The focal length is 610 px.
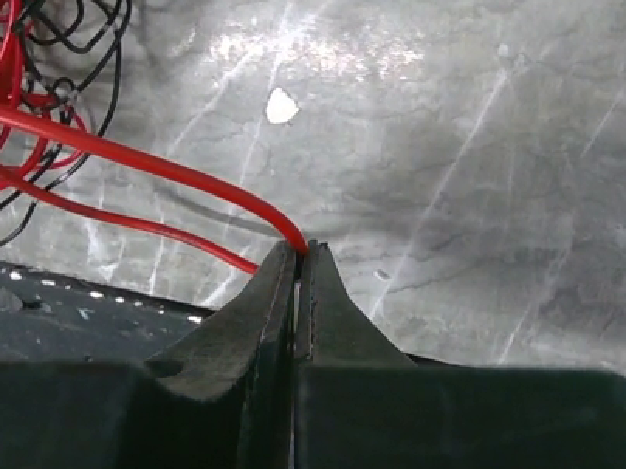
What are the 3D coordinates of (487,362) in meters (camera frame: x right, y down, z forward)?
(0.049, 0.036, 0.173)

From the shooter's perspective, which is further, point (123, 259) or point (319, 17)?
point (123, 259)

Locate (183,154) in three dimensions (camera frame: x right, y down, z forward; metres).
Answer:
(-0.038, -0.024, 0.180)

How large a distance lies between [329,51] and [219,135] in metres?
0.042

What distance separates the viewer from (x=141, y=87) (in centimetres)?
17.4

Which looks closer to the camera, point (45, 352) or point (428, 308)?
point (428, 308)

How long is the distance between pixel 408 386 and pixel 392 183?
0.418 feet

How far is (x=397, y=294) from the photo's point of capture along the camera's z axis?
17.4 centimetres

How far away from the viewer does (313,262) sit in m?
0.127

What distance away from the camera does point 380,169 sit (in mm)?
158

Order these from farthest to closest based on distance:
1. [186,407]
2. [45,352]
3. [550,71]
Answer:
[45,352], [550,71], [186,407]

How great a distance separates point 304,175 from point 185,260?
0.057m

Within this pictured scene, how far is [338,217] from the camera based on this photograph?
169mm

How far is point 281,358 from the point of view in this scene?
8.3 centimetres

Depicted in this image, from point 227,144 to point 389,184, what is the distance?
0.048m

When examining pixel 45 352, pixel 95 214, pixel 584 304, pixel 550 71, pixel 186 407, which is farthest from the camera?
pixel 45 352

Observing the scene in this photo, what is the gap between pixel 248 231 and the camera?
7.23 inches

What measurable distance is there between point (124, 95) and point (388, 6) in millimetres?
85

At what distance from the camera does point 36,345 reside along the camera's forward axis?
0.828ft

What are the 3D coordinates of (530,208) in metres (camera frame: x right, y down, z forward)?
(0.053, -0.006, 0.147)

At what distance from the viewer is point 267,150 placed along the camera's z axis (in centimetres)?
16.8

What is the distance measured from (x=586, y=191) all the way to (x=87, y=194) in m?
0.152

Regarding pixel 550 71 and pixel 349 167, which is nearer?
pixel 550 71
